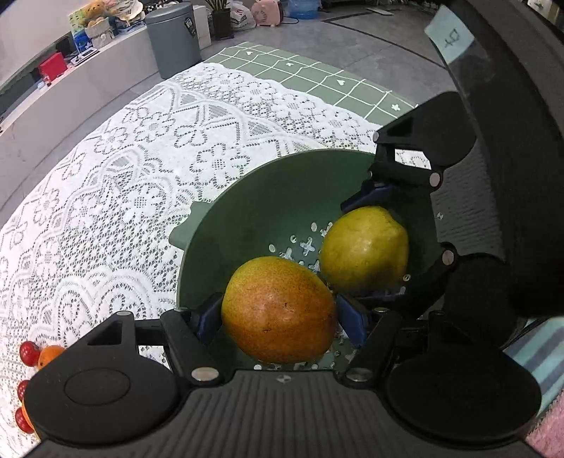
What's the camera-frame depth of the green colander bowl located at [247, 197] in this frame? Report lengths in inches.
Approx. 6.9 inches
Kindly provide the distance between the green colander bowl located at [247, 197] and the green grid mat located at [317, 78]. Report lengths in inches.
Approx. 12.5 inches
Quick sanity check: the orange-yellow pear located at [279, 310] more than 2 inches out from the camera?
Yes
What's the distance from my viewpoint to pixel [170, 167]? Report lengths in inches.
Approx. 11.0 inches
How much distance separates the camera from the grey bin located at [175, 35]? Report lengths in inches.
Approx. 36.1 inches
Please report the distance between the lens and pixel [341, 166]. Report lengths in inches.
Approx. 7.3 inches
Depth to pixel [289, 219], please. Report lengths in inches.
Approx. 8.4 inches
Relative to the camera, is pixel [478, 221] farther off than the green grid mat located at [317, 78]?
No
